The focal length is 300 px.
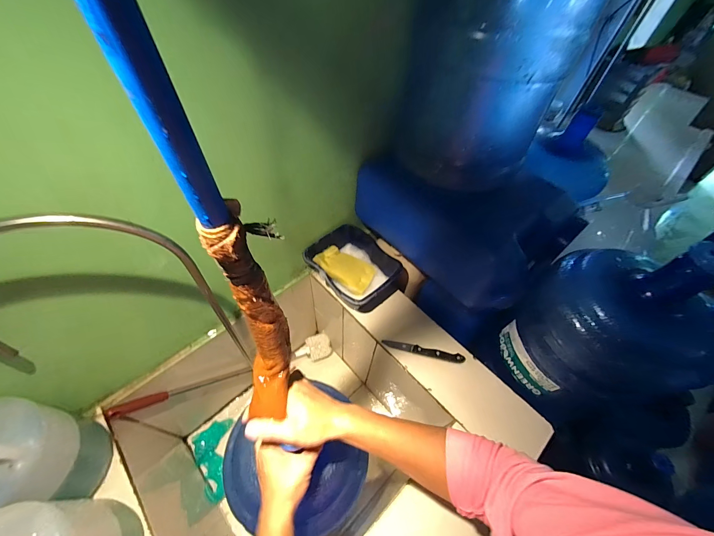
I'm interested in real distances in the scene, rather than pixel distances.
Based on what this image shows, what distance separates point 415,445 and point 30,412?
0.53 meters

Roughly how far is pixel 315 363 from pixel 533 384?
635mm

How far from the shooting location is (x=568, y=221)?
0.62 m

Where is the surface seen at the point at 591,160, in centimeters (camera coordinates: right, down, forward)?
(61.2, -28.0, 78.2)

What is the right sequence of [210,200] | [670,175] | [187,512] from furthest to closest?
[670,175], [187,512], [210,200]

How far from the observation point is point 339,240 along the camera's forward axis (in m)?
0.81

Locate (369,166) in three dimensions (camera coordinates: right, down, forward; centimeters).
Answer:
(2.8, -22.1, 65.1)

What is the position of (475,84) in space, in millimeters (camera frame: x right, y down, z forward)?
(190, -294, 481)

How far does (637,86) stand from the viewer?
5.038 feet

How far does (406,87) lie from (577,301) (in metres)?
0.48

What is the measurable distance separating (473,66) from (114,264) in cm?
61.5

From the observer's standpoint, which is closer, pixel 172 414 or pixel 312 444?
pixel 312 444

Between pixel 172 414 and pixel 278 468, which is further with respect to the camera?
pixel 172 414

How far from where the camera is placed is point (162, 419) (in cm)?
80.2

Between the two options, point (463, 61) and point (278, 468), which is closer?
point (278, 468)

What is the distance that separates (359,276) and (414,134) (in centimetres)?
33.7

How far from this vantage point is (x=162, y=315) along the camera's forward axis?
0.64m

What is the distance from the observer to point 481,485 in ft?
1.16

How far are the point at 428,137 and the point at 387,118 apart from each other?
96 mm

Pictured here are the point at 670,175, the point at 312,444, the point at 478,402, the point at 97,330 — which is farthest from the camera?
the point at 670,175

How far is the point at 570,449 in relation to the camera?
0.98 metres

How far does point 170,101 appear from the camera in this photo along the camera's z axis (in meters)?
0.15

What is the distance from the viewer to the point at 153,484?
73.0cm
